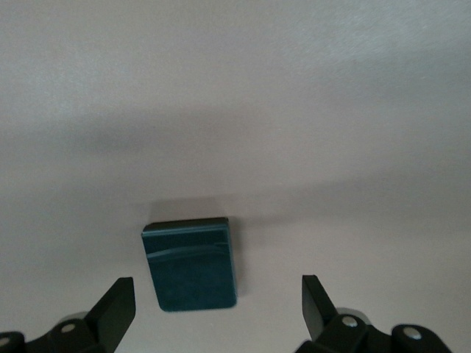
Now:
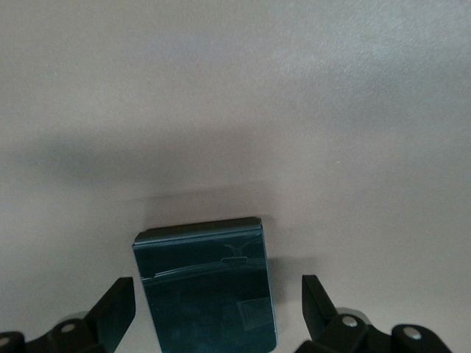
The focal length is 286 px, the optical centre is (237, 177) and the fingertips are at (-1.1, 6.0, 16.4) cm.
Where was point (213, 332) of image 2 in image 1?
[194, 292]
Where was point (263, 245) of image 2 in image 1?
[227, 237]
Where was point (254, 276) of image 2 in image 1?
[221, 257]
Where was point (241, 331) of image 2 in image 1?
[213, 293]
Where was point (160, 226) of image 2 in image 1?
[160, 221]
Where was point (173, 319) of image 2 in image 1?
[167, 284]
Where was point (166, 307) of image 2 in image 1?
[163, 275]
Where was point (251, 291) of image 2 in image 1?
[220, 267]
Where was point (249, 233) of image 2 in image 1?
[219, 229]
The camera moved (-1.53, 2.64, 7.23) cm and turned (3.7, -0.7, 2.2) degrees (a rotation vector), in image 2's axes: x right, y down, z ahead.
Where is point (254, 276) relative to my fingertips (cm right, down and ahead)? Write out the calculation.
Same point in image 1: (221, 257)
Lens distortion: small
Without the rotation = (221, 257) rotated by (-3.7, 0.7, -2.2) degrees = (228, 278)
Parallax in x = 228 - 254 = -26 px
Pixels from centre = 228 - 237 = -9 px
Depth = (focal length * move right - pixels from centre * move ahead) / parallax = (286 * (-1.53) - (-9) * 7.23) / (-26) = (-437.58 - (-65.07)) / (-26) = -372.51 / (-26) = 14.3 cm
Right of the camera = (x - centre x) * depth / focal length = (254 - 237) * 14.3 / 286 = 0.9 cm
Down from the camera = (y - centre y) * depth / focal length = (276 - 177) * 14.3 / 286 = 5.0 cm
Offset = (right, down, depth) - fingertips = (0.9, 5.0, 14.3) - (-1.1, 6.0, 16.4) = (2.0, -1.0, -2.1) cm
Between the fingers? maybe
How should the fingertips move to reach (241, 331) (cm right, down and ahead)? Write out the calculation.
Same point in image 1: (213, 293)
Lens distortion: small
Without the rotation = (213, 293) rotated by (-3.7, 0.7, -2.2) degrees = (221, 316)
Parallax in x = 221 - 241 = -20 px
Pixels from centre = 221 - 237 = -16 px
Depth = (focal length * move right - pixels from centre * move ahead) / parallax = (286 * (-1.53) - (-16) * 7.23) / (-20) = (-437.58 - (-115.68)) / (-20) = -321.9 / (-20) = 16.1 cm
Right of the camera = (x - centre x) * depth / focal length = (241 - 237) * 16.1 / 286 = 0.2 cm
Down from the camera = (y - centre y) * depth / focal length = (331 - 177) * 16.1 / 286 = 8.7 cm
Offset = (right, down, depth) - fingertips = (0.2, 8.7, 16.1) - (-1.1, 6.0, 16.4) = (1.3, 2.7, -0.3) cm
Between the fingers? no
